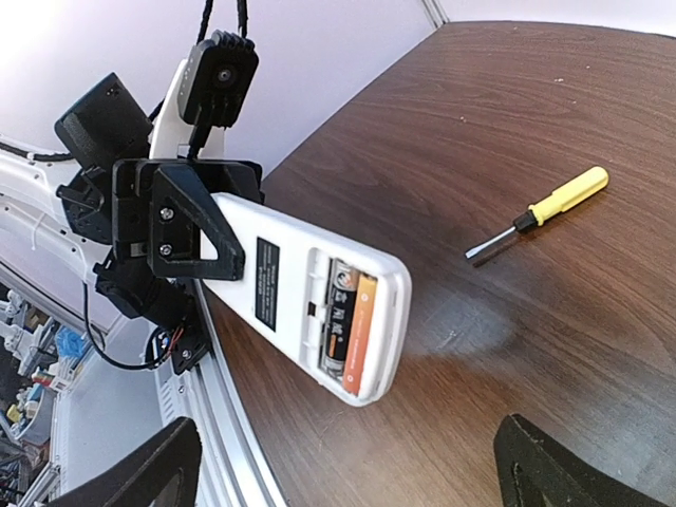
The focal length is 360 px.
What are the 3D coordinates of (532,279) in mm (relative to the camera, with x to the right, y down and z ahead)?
(147, 22, 250)

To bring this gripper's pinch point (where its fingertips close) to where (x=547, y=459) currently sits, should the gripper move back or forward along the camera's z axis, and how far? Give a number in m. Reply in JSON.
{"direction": "back", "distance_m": 0.028}

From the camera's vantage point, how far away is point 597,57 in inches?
13.40

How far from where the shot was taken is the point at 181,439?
81mm

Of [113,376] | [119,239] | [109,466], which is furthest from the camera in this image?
[113,376]

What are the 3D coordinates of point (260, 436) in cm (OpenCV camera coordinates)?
(-7.7, 17.3, 29.9)

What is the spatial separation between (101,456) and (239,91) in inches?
22.37

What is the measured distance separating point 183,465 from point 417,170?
37.8 cm

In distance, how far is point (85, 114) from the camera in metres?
0.196

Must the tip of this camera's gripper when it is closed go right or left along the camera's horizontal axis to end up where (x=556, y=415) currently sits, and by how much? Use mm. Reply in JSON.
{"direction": "right", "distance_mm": 135}

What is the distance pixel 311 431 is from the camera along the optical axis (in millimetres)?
277

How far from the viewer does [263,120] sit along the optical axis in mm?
615

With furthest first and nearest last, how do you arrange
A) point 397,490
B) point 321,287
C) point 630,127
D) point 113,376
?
point 113,376, point 630,127, point 397,490, point 321,287

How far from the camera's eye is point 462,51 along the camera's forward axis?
525mm

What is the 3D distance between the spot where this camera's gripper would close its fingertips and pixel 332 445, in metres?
0.196

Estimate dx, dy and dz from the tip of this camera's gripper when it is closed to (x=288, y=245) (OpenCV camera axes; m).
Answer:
(-0.021, -0.057, 0.036)

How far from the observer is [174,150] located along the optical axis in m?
0.198

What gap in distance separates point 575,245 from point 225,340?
38.4cm

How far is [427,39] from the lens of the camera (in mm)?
631

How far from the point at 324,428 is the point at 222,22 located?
2.014 feet

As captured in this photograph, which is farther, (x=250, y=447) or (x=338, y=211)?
(x=338, y=211)

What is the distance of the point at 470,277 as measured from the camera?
284 mm

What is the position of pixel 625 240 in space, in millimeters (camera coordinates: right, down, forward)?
(219, -9, 218)

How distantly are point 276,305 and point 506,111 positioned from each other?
0.377m

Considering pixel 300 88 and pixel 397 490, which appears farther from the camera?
pixel 300 88

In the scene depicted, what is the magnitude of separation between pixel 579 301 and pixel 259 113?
1.901 feet

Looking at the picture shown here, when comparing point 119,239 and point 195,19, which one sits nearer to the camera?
point 119,239
